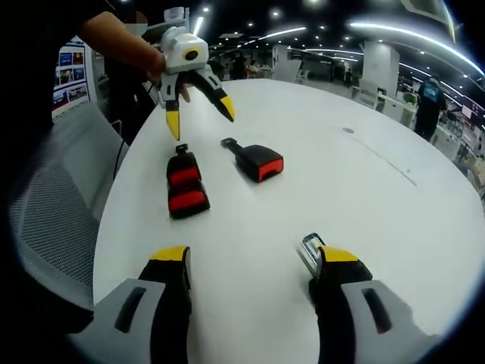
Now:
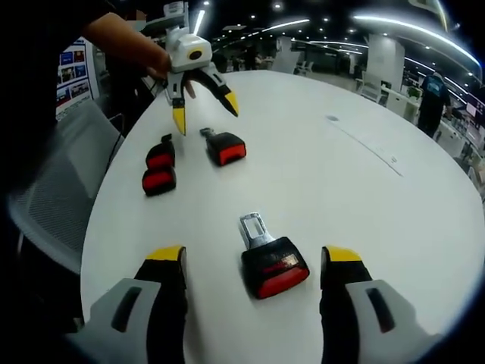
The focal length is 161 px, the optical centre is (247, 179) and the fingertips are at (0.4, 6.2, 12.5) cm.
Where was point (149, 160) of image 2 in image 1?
[170, 171]
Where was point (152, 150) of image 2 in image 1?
[171, 161]
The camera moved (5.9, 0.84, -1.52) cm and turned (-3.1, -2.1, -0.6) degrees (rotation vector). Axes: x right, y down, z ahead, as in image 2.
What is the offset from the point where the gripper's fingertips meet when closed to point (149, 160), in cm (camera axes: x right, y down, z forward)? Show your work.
Same point in image 1: (170, 171)
Lens distortion: too large to triangulate
Depth by eye ≈ 23.4 cm
Right of the camera ≈ -16.5 cm
Down from the camera ≈ -3.2 cm
From the fingertips = (right, down, depth) − fingertips = (-16.5, -3.2, 23.4) − (0.4, 6.2, 12.5) = (-16.9, -9.4, 10.9) cm
Would closing now pinch that exact spot? no
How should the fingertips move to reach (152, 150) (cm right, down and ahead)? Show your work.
Same point in image 1: (171, 161)
Lens distortion: too large to triangulate
Depth by eye ≈ 25.5 cm
Right of the camera ≈ -17.4 cm
Down from the camera ≈ -5.3 cm
From the fingertips = (right, down, depth) − fingertips = (-17.4, -5.3, 25.5) − (0.4, 6.2, 12.5) = (-17.8, -11.5, 13.0) cm
Would closing now pinch that exact spot? no
